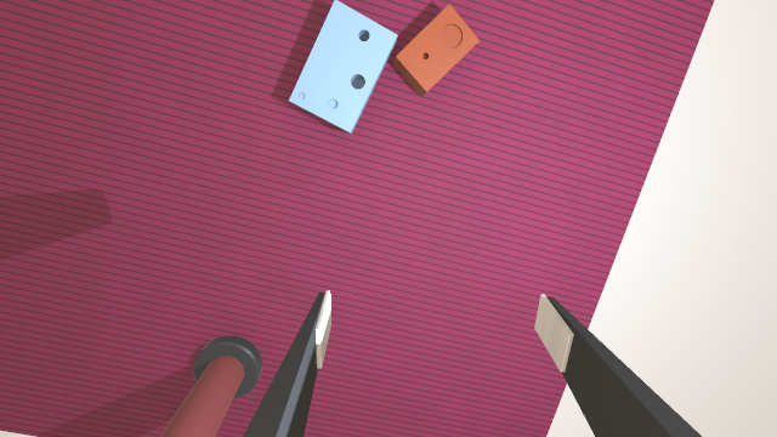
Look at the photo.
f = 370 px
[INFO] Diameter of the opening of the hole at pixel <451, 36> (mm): 28
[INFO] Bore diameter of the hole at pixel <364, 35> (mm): 13
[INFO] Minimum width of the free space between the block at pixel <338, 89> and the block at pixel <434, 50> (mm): 8
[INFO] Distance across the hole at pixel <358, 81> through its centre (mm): 17
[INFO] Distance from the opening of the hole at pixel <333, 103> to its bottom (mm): 5
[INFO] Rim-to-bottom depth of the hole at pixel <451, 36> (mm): 3
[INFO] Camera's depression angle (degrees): 79
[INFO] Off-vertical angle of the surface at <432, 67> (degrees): 90
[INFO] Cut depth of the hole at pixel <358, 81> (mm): 33
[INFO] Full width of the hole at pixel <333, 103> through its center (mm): 11
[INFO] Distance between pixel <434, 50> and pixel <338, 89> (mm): 122
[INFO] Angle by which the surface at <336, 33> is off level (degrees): 0
